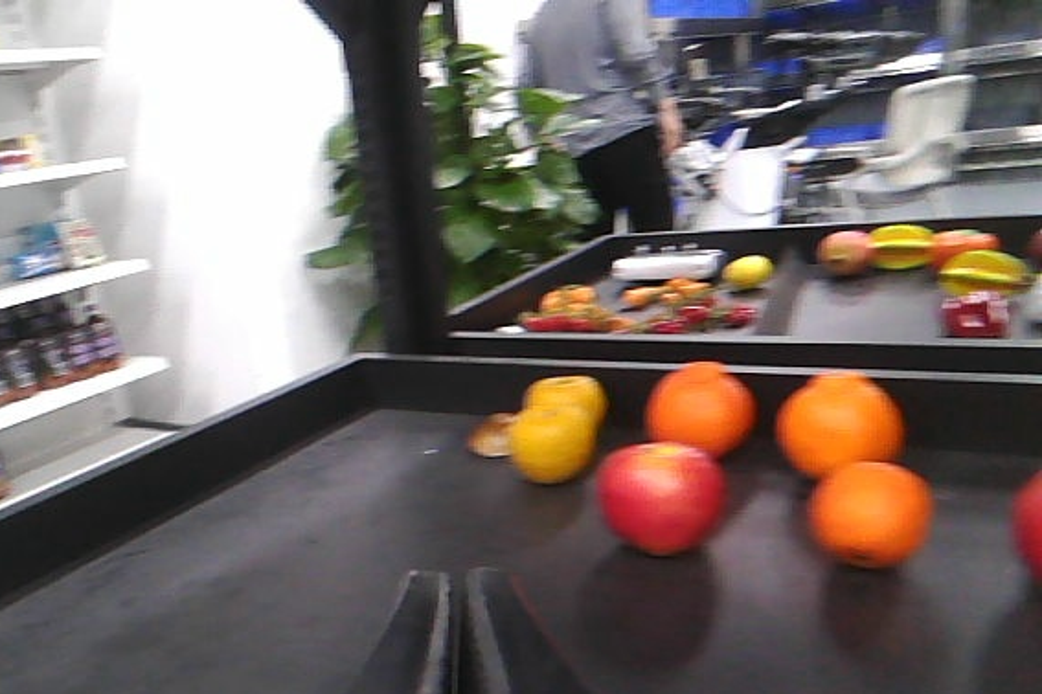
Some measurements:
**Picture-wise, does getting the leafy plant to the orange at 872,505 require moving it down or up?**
Down.

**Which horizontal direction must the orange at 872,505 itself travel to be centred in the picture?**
Left.

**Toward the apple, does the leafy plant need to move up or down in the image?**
Down.

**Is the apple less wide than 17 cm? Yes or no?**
Yes.

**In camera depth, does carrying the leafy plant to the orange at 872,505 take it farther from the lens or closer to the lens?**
Closer.

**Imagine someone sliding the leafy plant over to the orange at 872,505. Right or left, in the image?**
Right.

